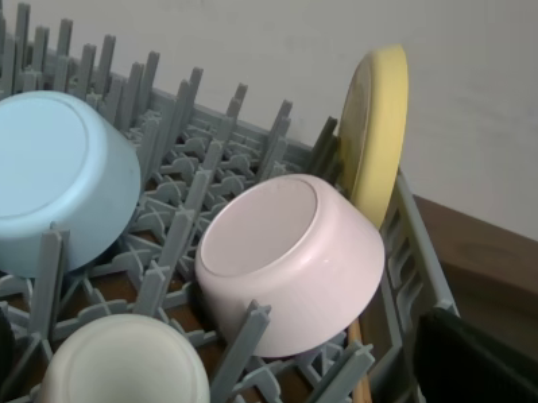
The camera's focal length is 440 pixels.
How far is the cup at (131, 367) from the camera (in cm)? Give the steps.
Actual size ≈ 5.5 cm
Endpoints: (47, 367), (204, 367)
Size in the image = 204 − 47 = 157 px
Distance from the camera = focal length × actual size / size in the image = 440 × 5.5 / 157 = 15.4 cm
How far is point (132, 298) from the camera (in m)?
0.308
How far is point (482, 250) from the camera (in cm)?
53.7
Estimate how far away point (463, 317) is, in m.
0.406
